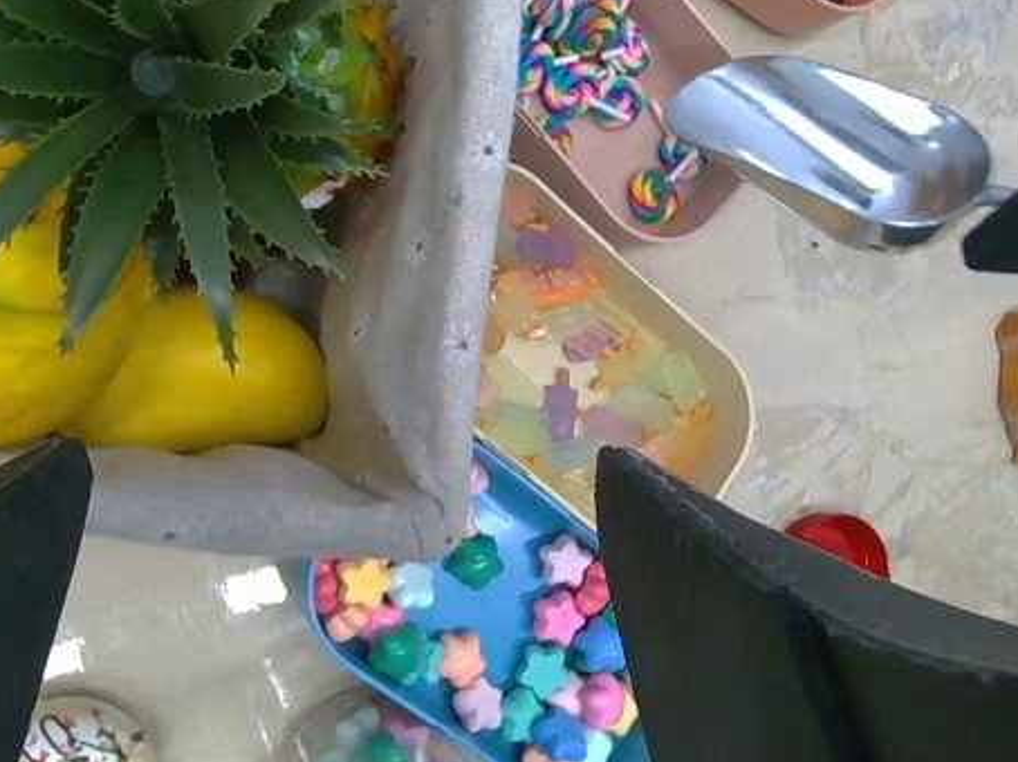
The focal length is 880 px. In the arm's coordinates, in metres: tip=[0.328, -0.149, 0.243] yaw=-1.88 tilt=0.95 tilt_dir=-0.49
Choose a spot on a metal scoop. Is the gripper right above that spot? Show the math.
Metal scoop: at (873, 162)
Going straight down, the gripper lands at: (240, 429)
Error right in the picture: about 0.201 m
Error up in the picture: about 0.091 m
Picture right, in the arm's axes = (cos(yaw), sin(yaw)) = (cos(-1.88), sin(-1.88)) = (-0.304, -0.953)
Picture up, in the arm's axes = (-sin(yaw), cos(yaw)) = (0.953, -0.304)
Move = error right * picture right + error up * picture up = 0.201 * (-0.304, -0.953) + 0.091 * (0.953, -0.304) = (0.026, -0.219) m
New position = tip + move = (0.328, -0.149) + (0.026, -0.219) = (0.354, -0.368) m
Length of the move = sqrt(0.026^2 + (-0.219)^2) = 0.221 m
Lined up (within 0.02 m)? 0.221 >= 0.02, so no
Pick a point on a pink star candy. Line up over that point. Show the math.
Pink star candy: at (559, 621)
Going straight down, the gripper lands at: (240, 429)
Error right in the picture: about 0.146 m
Error up in the picture: about -0.087 m
Picture right, in the arm's axes = (cos(yaw), sin(yaw)) = (cos(-1.88), sin(-1.88)) = (-0.304, -0.953)
Picture up, in the arm's axes = (-sin(yaw), cos(yaw)) = (0.953, -0.304)
Move = error right * picture right + error up * picture up = 0.146 * (-0.304, -0.953) + (-0.087) * (0.953, -0.304) = (-0.127, -0.113) m
New position = tip + move = (0.328, -0.149) + (-0.127, -0.113) = (0.201, -0.262) m
Length of the move = sqrt((-0.127)^2 + (-0.113)^2) = 0.170 m
Already lined up (within 0.02 m)? 0.170 >= 0.02, so no
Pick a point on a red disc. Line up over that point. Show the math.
Red disc: at (844, 536)
Going straight down, the gripper lands at: (240, 429)
Error right in the picture: about 0.317 m
Error up in the picture: about -0.059 m
Picture right, in the arm's axes = (cos(yaw), sin(yaw)) = (cos(-1.88), sin(-1.88)) = (-0.304, -0.953)
Picture up, in the arm's axes = (-sin(yaw), cos(yaw)) = (0.953, -0.304)
Move = error right * picture right + error up * picture up = 0.317 * (-0.304, -0.953) + (-0.059) * (0.953, -0.304) = (-0.153, -0.284) m
New position = tip + move = (0.328, -0.149) + (-0.153, -0.284) = (0.175, -0.433) m
Length of the move = sqrt((-0.153)^2 + (-0.284)^2) = 0.323 m
Already lined up (within 0.02 m)? 0.323 >= 0.02, so no
